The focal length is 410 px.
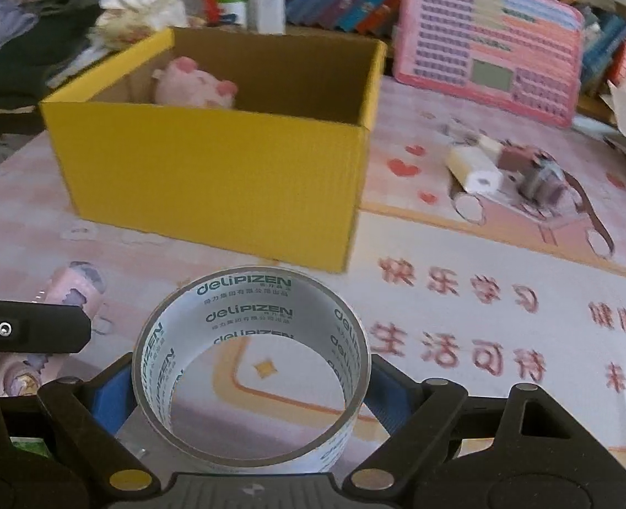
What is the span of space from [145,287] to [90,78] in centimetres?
19.0

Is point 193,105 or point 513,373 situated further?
point 193,105

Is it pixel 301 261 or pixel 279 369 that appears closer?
pixel 279 369

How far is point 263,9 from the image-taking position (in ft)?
2.00

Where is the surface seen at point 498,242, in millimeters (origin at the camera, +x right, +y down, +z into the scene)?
(173, -12, 354)

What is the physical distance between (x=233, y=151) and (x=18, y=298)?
206 millimetres

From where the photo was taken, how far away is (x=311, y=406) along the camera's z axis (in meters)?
0.23

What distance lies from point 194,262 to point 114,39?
0.45 m

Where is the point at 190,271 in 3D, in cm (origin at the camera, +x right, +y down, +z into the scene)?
(-9.2, 1.2, 29.9)

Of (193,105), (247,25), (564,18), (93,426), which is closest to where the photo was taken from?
(93,426)

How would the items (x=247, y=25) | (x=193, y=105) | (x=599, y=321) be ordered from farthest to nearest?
(x=247, y=25)
(x=193, y=105)
(x=599, y=321)

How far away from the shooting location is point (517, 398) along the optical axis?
8.3 centimetres

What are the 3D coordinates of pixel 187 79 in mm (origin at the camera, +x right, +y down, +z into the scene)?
(-123, -181, 380)

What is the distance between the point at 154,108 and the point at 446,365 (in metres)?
0.25

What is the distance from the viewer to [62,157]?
283 millimetres

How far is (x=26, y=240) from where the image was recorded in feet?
1.01

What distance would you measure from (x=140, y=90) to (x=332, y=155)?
0.838ft

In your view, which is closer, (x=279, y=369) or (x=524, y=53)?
(x=279, y=369)

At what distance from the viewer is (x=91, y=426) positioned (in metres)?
0.07

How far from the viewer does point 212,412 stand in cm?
22.3

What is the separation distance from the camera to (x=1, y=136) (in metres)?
0.53

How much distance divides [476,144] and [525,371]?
28.0 cm

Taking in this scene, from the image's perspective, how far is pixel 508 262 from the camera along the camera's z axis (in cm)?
33.7
